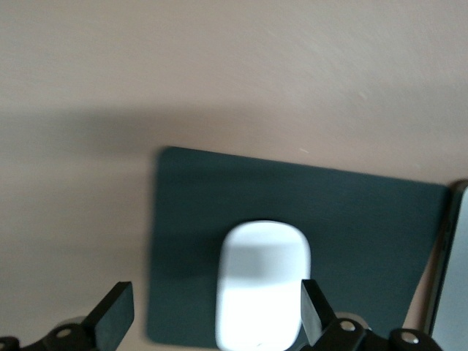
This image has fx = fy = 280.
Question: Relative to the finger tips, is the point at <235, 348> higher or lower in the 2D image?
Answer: The point at <235, 348> is lower in the 2D image.

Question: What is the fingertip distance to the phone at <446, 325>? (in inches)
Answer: roughly 7.5 inches

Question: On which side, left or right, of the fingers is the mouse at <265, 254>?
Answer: Easy: right.

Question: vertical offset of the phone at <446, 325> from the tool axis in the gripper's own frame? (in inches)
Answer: The gripper should go 2.2 inches down.

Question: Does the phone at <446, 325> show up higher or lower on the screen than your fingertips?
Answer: The phone at <446, 325> is lower in the picture.

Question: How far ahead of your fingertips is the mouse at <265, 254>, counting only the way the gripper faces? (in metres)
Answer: 0.023 metres along the approach axis.

